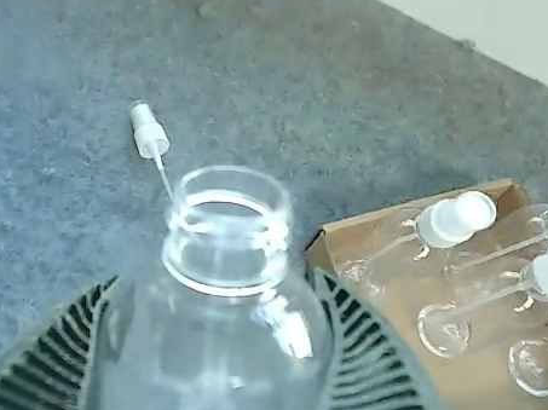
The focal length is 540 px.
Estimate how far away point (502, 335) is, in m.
0.366
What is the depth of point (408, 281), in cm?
37.9
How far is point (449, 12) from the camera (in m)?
0.485
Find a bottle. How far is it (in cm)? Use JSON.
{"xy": [508, 296], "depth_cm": 37.8}
